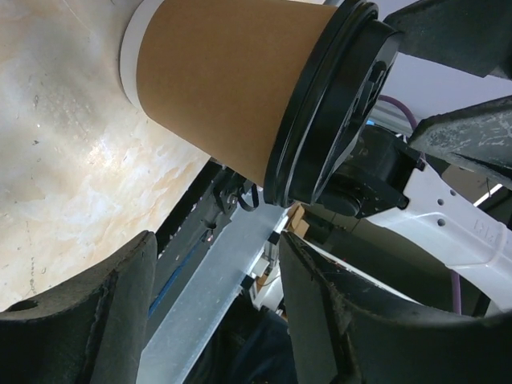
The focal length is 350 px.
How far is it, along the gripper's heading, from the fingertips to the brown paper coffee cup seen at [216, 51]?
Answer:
The forward offset of the brown paper coffee cup seen at [216, 51] from the gripper's fingertips along the gripper's axis is 4.3 centimetres.
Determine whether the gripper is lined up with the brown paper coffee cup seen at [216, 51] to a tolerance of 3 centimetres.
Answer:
no
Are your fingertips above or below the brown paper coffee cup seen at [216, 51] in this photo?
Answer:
The fingertips appear below the brown paper coffee cup seen at [216, 51] in the photo.
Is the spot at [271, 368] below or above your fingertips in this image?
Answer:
The spot at [271, 368] appears below the fingertips in the image.
